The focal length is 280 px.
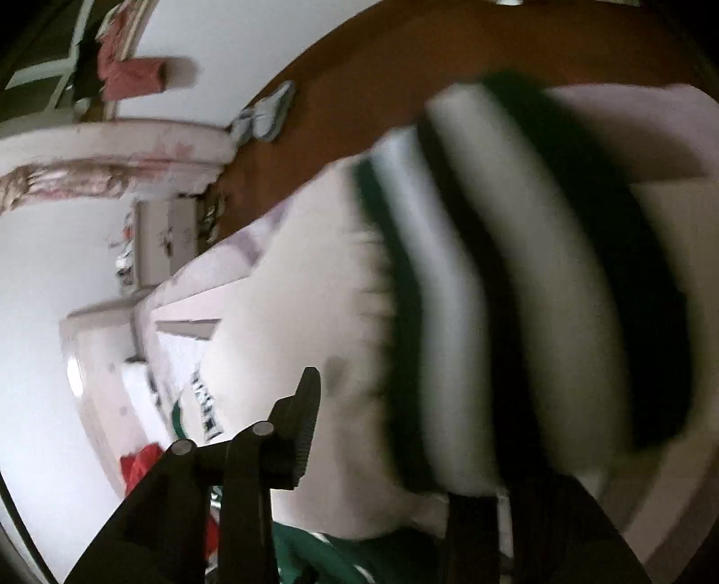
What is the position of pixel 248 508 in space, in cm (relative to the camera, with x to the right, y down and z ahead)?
(-2.7, 5.0, 5.0)

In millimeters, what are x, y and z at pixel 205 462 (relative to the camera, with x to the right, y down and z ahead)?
(-49, 51, 67)

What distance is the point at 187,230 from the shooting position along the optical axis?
1287 millimetres

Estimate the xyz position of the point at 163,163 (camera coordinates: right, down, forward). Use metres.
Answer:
(-0.884, -0.629, 0.888)

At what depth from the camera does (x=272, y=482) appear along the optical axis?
67 mm

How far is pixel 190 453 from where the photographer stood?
67 millimetres

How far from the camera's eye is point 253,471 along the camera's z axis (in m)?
0.06

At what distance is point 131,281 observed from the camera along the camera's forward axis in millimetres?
1056

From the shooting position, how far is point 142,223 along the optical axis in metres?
1.08

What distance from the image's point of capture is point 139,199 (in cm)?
107.1

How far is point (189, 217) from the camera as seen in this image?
1.29 m

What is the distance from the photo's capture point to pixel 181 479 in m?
0.06
